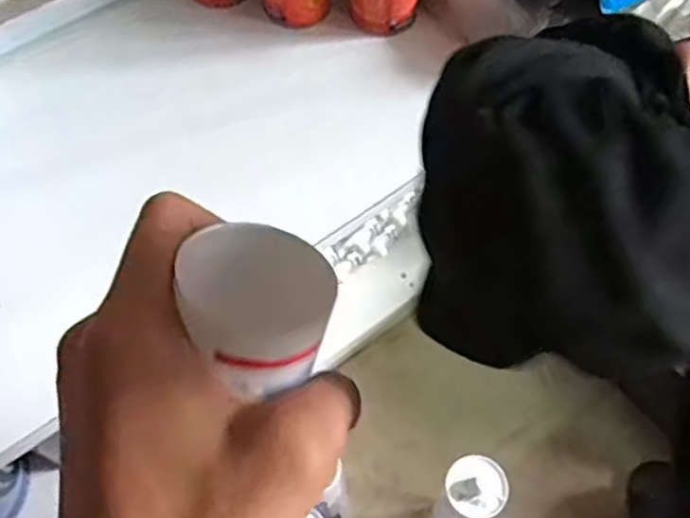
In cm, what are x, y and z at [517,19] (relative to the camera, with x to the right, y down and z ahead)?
(13.3, -18.5, 55.0)

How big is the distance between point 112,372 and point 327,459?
64mm

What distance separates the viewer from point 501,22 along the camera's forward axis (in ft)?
1.832

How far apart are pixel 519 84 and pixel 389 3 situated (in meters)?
0.439

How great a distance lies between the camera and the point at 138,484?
0.197m

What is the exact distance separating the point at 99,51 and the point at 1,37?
0.074m

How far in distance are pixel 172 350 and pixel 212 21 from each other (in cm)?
46.8

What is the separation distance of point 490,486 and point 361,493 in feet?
0.747

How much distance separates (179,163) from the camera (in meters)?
0.675

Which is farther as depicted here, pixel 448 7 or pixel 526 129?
pixel 448 7

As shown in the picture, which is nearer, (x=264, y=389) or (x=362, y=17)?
(x=264, y=389)

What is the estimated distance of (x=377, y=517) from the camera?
29.51 inches

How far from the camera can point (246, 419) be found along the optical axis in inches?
7.98

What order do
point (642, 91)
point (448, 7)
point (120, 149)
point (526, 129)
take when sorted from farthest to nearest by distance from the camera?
point (120, 149) > point (448, 7) > point (642, 91) > point (526, 129)

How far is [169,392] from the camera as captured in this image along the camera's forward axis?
0.202 metres

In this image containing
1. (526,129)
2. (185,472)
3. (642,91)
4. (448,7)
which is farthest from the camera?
(448,7)

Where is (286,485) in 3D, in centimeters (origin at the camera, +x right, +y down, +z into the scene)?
(-1.6, 6.2, 19.9)

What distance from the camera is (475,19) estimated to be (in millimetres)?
568

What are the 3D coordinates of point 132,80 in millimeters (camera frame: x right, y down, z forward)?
(-183, -154, 624)

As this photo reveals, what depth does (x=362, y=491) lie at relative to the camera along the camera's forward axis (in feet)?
2.480

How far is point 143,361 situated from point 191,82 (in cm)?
48.2

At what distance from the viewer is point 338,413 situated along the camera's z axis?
0.697 ft
